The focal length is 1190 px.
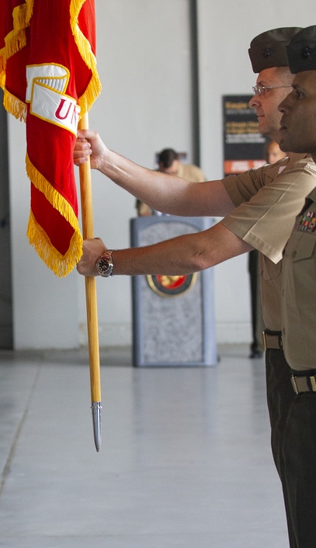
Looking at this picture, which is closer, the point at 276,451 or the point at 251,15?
the point at 276,451

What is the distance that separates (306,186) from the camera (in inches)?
129

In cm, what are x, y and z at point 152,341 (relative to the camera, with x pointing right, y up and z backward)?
(-5, -62, -1106)

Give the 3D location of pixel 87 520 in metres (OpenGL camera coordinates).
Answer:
(-0.32, -1.12, -5.39)

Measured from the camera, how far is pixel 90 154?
373cm

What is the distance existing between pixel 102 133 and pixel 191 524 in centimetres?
817

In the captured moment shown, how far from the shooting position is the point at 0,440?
7.34 m

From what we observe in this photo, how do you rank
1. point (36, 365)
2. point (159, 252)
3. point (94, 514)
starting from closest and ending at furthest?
point (159, 252) → point (94, 514) → point (36, 365)

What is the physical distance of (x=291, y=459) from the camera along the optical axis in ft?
8.41

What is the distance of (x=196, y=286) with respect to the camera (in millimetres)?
10922

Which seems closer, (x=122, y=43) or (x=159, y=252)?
(x=159, y=252)

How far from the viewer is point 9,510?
556 cm

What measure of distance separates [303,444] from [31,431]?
5.34 m

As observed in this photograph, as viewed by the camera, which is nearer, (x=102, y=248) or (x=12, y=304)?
(x=102, y=248)

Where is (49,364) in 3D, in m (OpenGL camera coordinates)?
(-1.05, -0.87, -11.43)

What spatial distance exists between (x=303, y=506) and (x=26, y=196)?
10138 mm

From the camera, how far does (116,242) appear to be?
12.8m

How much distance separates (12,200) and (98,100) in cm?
137

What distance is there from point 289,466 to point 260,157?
10.3 m

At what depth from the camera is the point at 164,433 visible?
756 cm

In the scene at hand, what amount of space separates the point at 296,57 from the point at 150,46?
34.1 ft

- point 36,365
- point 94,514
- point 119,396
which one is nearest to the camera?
point 94,514

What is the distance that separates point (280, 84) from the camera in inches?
137
